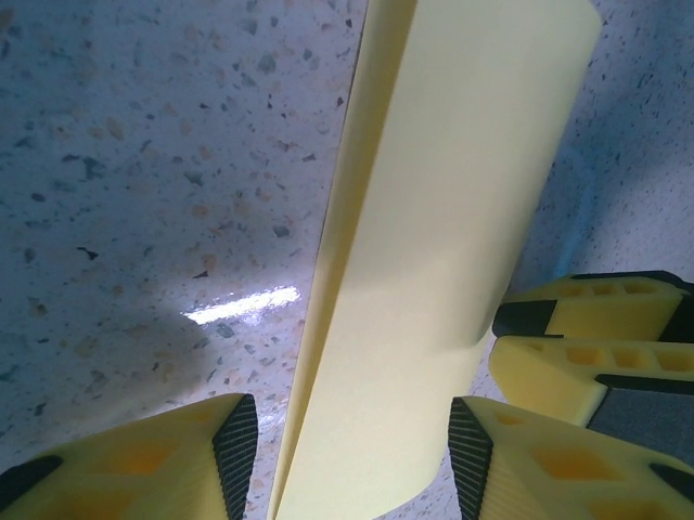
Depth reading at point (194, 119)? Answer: Approximately 7.6cm.
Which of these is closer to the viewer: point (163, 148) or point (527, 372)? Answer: Point (163, 148).
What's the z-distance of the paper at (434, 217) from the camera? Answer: Approximately 12.6cm.
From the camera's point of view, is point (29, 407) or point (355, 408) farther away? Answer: Point (355, 408).
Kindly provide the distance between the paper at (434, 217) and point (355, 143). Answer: Approximately 3.8cm.
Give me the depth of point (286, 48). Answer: Approximately 8.2cm.
